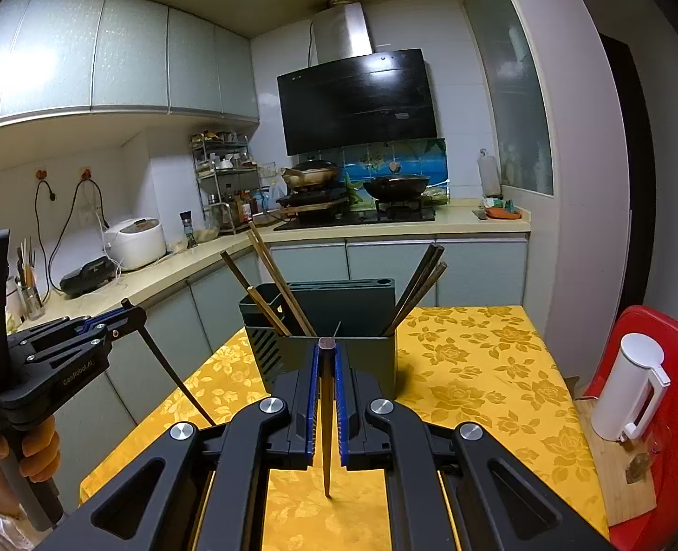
Of the surface at [266, 177] and the surface at [342, 36], the one in front from the camera's view is the surface at [342, 36].
From the camera's viewpoint, the closer of the surface at [369, 252] and the surface at [271, 410] is the surface at [271, 410].
In camera coordinates, the surface at [400, 279] has a depth of 1.15 m.
The surface at [422, 138] is at a depth of 1.30 m.
The surface at [481, 139] lies at roughly 1.30 m from the camera.
